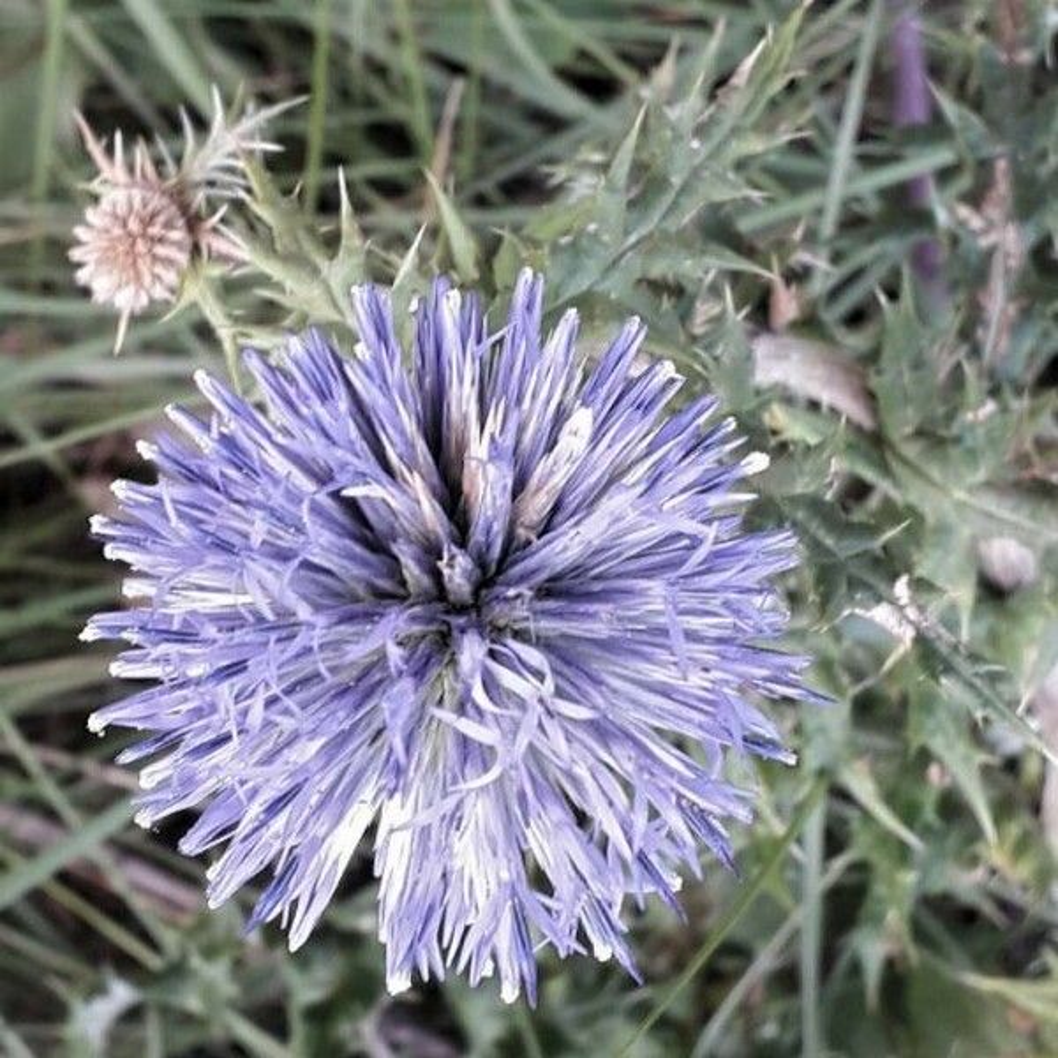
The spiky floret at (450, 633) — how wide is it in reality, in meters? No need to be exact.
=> About 0.05 m, judging by the image.
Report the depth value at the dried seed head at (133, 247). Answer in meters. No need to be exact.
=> It's about 0.16 m away.
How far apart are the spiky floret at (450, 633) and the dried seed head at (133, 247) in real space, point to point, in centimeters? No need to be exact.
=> Roughly 4 cm in a straight line.
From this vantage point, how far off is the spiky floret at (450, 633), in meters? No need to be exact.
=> Approximately 0.15 m.
